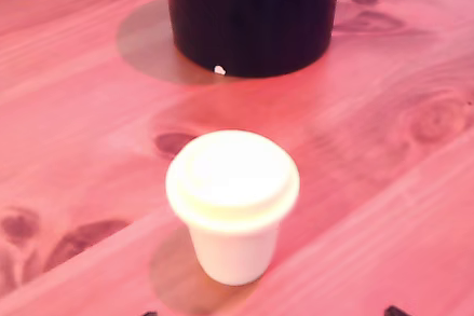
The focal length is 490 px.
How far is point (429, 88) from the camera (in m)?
0.225
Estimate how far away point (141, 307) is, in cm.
15.4
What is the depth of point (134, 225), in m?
0.174
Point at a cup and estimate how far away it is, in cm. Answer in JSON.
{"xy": [232, 180], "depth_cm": 13.2}
